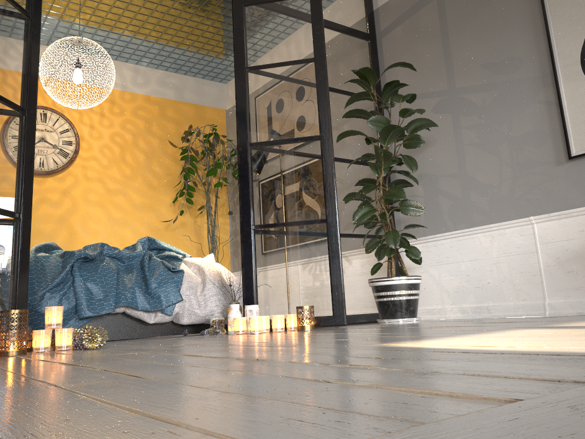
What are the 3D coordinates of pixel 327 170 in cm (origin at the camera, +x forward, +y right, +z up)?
(353, 23, 31)

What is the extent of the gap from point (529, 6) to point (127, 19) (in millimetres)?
3646

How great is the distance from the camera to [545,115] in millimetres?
3366

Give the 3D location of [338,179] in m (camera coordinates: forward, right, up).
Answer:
(4.13, 0.35, 0.30)

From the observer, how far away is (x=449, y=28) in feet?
13.1

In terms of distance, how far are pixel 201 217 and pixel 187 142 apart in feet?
3.19

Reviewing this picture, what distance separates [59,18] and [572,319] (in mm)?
4972

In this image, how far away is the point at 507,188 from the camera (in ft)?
11.7

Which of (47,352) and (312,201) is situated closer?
(47,352)

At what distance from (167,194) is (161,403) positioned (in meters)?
5.58

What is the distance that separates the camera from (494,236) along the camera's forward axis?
3.64m

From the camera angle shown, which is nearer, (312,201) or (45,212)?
(312,201)

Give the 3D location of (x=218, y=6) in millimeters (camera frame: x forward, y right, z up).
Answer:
(5110, -700, 2020)

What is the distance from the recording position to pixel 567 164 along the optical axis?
10.6 ft

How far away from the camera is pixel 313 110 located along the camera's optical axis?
3617 mm

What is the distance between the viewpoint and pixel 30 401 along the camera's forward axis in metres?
0.88

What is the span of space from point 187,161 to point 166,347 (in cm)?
366

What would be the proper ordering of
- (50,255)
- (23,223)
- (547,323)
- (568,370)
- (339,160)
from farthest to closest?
(339,160)
(50,255)
(23,223)
(547,323)
(568,370)

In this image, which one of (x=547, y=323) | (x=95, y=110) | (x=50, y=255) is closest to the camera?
(x=547, y=323)

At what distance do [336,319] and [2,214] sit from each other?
6.30 feet

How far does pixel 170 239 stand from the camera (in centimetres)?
612

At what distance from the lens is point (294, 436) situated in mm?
507

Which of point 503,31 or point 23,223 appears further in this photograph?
point 503,31
